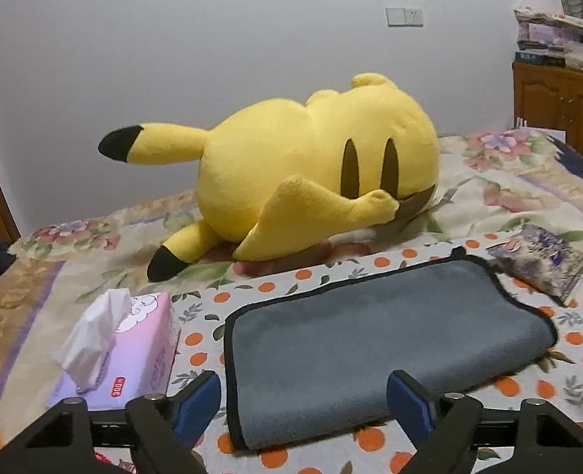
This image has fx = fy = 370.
Depth reading at the surface at (353, 152)? I need it in centimetres. Leave out the unit.
Answer:
52.0
Work out how far the surface at (118, 360) is from the camera's viewpoint. I need it in centimetres. Leave out the unit.
Answer:
27.9
What's the spatial distance between the surface at (448, 318) and the surface at (132, 331)? I need it in centimetres. Leave out the unit.
Answer:
30.0
Which lies at a shorter distance from the camera: the surface at (448, 318) or the surface at (79, 366)?
Answer:
surface at (79, 366)
What distance separates the surface at (229, 223) from the camera? I need it in centimetres. Leave out the unit.
Answer:
52.5
